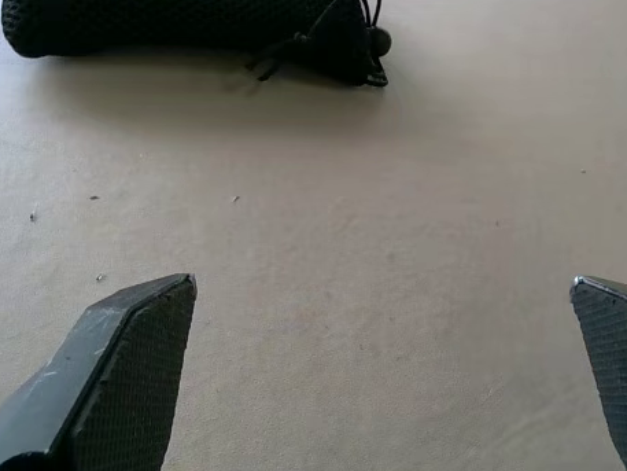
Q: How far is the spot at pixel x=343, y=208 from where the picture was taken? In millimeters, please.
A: Approximately 195 millimeters.
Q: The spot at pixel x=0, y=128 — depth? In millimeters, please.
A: Approximately 208 millimeters.
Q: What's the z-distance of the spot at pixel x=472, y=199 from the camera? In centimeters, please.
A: Approximately 20.4 centimeters.
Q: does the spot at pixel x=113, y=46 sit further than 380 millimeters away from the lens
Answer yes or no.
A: No.
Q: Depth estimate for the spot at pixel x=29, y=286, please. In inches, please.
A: Approximately 6.4 inches.
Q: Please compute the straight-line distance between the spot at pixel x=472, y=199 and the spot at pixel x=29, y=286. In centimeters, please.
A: Approximately 15.4 centimeters.
